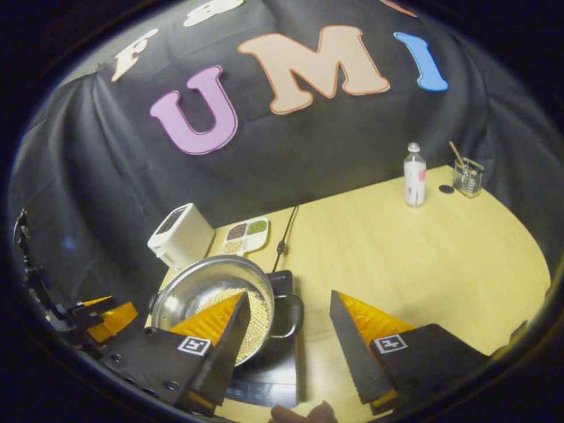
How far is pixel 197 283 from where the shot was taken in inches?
12.61

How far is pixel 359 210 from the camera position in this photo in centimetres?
52.5

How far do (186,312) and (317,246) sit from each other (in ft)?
1.178

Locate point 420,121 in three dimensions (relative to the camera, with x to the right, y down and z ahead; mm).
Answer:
(443, -338, 417)

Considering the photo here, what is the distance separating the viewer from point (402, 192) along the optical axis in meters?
0.516

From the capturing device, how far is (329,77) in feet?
1.213

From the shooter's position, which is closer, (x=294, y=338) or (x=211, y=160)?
(x=294, y=338)

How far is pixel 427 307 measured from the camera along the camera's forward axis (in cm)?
21.5

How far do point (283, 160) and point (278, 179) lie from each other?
0.074 m

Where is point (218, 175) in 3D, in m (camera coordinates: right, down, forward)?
(-0.205, -0.131, 0.577)

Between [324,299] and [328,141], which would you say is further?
[328,141]

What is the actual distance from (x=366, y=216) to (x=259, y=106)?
18.11 inches

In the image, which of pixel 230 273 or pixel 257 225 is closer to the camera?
pixel 230 273

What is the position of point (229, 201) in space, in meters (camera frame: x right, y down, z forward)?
(-0.184, -0.039, 0.642)

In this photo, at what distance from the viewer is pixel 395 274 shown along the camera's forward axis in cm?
31.1

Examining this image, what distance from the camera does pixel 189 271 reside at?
1.039 feet

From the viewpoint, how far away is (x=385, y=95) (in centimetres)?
38.4

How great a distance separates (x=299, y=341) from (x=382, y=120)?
25.92 inches

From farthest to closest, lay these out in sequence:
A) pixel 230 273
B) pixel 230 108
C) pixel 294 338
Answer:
pixel 230 108 → pixel 230 273 → pixel 294 338

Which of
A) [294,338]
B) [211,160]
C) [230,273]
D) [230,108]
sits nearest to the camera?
[294,338]

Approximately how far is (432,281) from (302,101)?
571 millimetres

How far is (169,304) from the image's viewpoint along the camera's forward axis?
28.2cm

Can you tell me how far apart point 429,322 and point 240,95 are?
0.722 m
